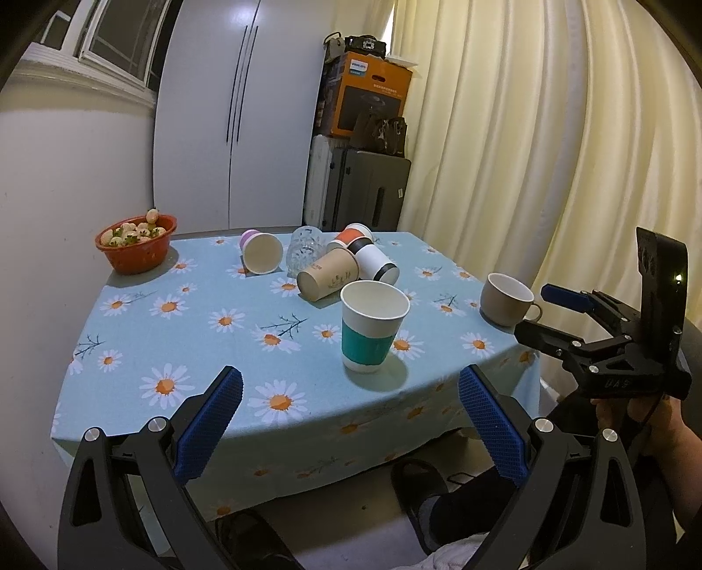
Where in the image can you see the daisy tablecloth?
(176, 329)

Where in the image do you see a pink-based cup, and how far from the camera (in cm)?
[261,252], 45.5 cm

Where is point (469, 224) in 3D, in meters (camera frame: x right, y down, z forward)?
(0.529, -0.307, 1.117)

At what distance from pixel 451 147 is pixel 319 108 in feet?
2.95

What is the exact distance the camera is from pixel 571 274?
73.1 cm

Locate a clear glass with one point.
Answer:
[305, 250]

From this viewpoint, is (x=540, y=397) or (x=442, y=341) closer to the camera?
(x=442, y=341)

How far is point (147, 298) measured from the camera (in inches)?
13.66

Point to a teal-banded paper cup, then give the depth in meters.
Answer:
[373, 325], 0.266 meters

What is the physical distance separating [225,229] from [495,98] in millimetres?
1681

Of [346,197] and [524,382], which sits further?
[346,197]

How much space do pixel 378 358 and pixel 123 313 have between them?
38.2 centimetres

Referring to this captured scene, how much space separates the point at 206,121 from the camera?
46.17 inches

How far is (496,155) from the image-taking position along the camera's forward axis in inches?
35.63

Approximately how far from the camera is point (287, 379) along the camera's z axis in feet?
0.94

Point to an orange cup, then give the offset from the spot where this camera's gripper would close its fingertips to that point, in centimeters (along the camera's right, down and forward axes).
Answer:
[353,235], offset (0.4, -15.1, 41.0)

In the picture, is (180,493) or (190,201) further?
(190,201)

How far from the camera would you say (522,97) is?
2.329ft

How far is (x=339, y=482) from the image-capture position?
1.735ft

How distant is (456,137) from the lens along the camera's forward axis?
1.06 metres

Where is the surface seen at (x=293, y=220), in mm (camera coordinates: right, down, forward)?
(-402, -495, 1777)

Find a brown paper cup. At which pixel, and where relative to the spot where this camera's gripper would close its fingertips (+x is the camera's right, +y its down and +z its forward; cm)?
(329, 275), offset (-3.4, -6.1, 28.0)

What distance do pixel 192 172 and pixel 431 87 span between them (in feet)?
4.71
